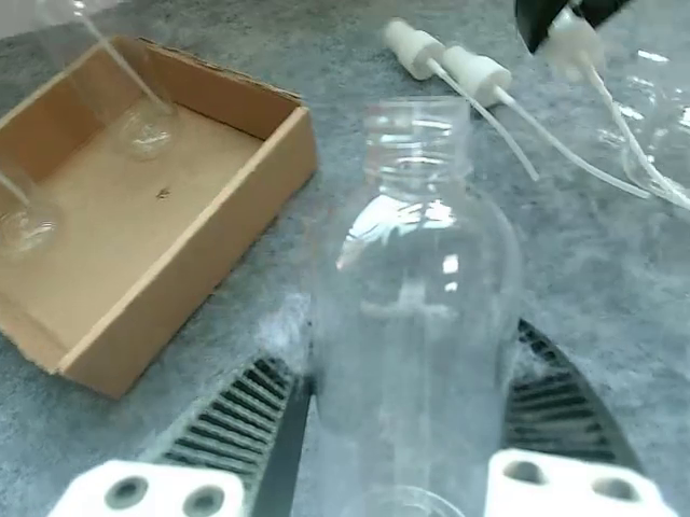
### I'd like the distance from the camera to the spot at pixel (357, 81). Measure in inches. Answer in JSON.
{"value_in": 11.7}

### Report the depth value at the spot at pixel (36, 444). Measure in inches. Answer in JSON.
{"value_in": 8.2}

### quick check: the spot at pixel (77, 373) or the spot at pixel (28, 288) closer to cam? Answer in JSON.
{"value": "spot at pixel (77, 373)"}

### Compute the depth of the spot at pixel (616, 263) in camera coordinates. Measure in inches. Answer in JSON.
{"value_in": 8.4}

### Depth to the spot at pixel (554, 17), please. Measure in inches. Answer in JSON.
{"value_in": 7.1}

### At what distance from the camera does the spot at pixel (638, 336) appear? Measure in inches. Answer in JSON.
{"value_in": 7.7}

